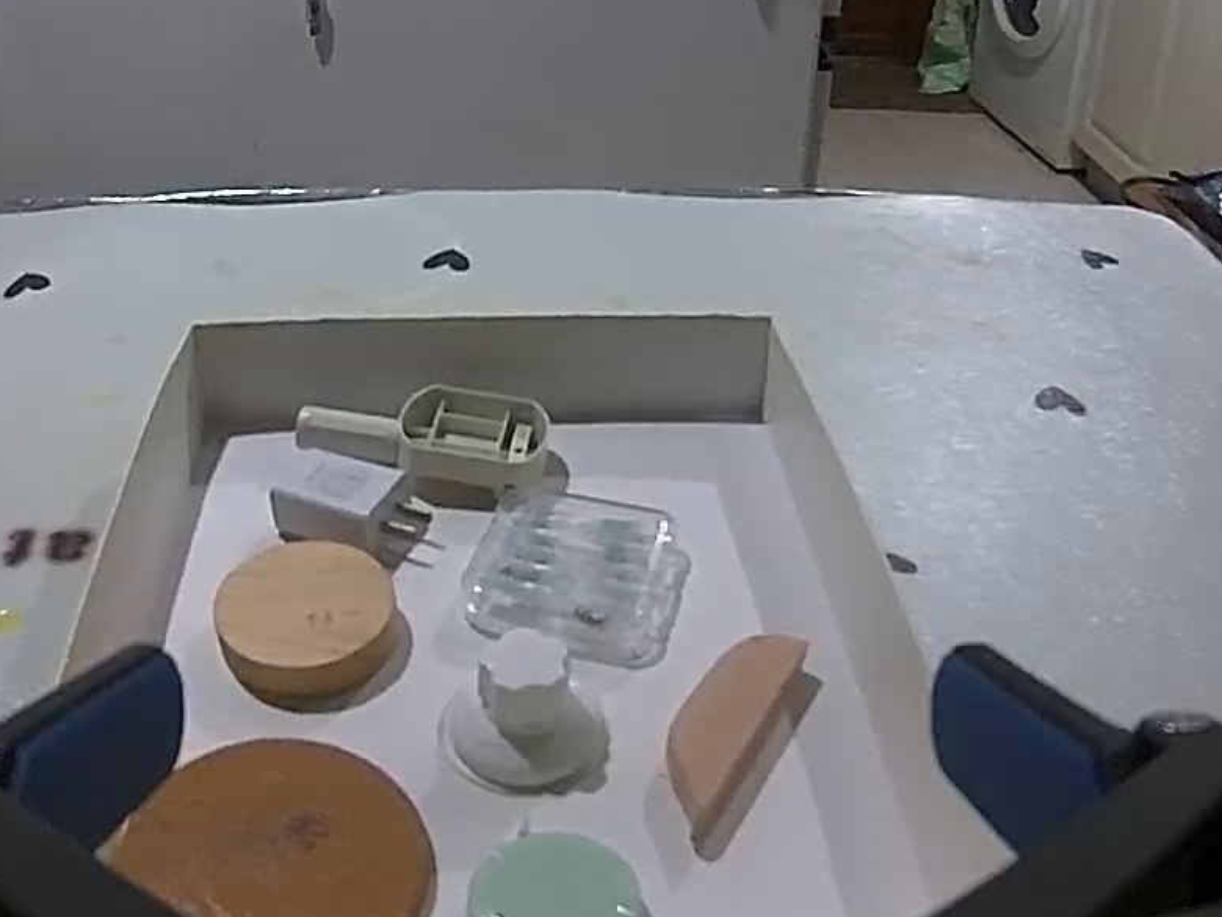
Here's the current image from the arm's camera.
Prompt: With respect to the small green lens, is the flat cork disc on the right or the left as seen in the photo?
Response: Left

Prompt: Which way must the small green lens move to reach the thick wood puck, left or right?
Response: Left

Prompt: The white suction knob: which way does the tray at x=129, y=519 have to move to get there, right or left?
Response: Right

